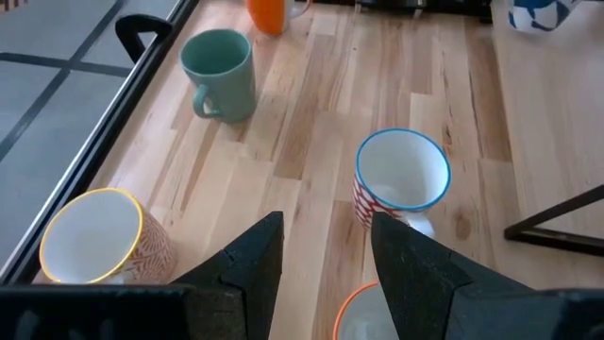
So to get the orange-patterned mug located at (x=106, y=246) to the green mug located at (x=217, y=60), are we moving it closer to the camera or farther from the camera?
farther

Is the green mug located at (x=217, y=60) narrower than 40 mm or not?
no

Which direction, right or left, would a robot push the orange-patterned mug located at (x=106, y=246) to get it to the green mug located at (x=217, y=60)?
right

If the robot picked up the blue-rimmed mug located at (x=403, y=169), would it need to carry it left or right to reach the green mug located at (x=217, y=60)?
left

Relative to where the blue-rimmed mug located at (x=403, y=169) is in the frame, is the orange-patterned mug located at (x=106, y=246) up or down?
down

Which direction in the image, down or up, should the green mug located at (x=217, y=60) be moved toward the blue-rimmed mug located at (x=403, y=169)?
down

